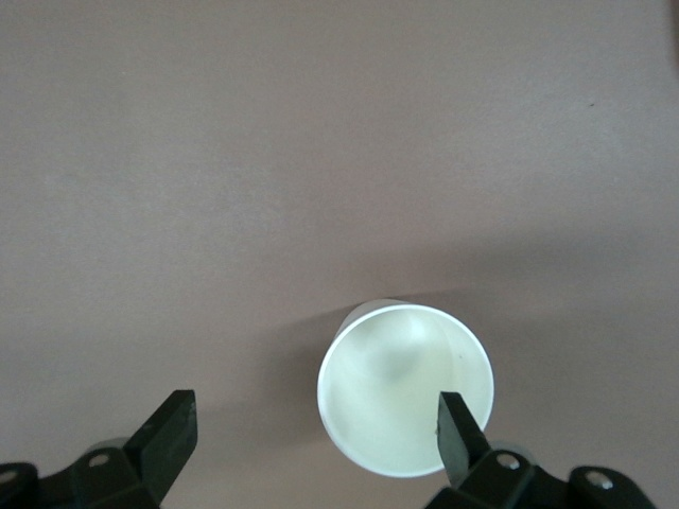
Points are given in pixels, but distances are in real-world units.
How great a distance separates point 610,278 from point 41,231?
36.0 centimetres

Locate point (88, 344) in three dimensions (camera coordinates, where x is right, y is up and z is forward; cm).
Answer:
(-16.1, -5.4, 25.8)

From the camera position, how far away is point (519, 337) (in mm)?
262

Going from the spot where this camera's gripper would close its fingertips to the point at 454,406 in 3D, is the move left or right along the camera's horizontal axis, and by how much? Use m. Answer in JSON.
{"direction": "right", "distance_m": 0.047}

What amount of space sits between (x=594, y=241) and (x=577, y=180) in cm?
4.0

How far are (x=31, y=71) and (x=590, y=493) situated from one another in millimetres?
335

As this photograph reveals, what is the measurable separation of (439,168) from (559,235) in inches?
3.46

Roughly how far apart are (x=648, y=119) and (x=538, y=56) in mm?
81

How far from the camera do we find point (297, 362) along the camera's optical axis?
26.1 centimetres

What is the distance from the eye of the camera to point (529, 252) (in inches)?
10.22

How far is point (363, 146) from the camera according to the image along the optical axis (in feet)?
0.834

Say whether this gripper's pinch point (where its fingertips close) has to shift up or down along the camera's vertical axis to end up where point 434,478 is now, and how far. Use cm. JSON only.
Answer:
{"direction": "down", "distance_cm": 8.1}

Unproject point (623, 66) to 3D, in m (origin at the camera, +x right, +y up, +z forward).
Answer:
(0.175, 0.121, 0.255)

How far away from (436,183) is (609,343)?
153mm

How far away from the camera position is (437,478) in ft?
0.876

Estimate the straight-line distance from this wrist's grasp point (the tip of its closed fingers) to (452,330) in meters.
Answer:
0.081

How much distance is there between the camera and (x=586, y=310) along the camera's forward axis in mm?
262

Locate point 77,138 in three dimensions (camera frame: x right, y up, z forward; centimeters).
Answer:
(-16.3, 7.4, 25.1)

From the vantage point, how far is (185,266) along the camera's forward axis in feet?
0.841

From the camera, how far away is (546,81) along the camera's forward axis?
254 millimetres

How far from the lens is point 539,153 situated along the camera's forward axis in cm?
25.7

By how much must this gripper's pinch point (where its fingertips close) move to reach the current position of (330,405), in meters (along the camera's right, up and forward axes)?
(0.005, -0.006, 0.026)
